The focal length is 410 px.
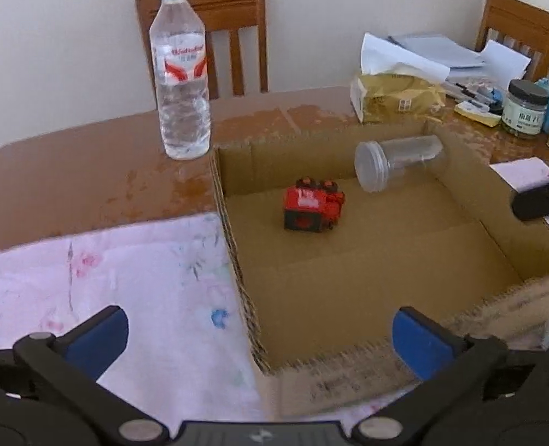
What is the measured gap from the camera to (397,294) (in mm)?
311

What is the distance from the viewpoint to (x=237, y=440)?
2.26 inches

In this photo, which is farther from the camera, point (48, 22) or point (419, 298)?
point (48, 22)

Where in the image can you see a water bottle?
[180,76]

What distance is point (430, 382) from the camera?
0.07 metres

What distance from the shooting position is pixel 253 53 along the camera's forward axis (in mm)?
1189

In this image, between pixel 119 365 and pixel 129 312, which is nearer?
pixel 119 365

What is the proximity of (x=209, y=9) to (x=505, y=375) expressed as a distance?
1.21 meters

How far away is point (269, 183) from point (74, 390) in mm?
360

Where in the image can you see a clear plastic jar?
(399,163)

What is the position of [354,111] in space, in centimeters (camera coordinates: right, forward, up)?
(12.4, 60.7, 17.2)

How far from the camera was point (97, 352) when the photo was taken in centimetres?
11.1

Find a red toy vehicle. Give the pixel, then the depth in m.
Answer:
(311, 207), 0.355 m

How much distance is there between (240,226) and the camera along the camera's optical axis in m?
0.38

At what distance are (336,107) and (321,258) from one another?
0.35 meters

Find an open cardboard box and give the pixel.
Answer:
[533, 278]

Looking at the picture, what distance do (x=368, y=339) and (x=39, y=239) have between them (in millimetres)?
348

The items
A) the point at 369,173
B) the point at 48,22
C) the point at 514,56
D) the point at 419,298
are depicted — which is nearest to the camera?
the point at 419,298

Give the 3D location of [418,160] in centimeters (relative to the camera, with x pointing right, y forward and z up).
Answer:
(15.0, 40.4, 6.5)

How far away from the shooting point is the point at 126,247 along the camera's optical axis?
373 mm

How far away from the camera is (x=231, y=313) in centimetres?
31.9
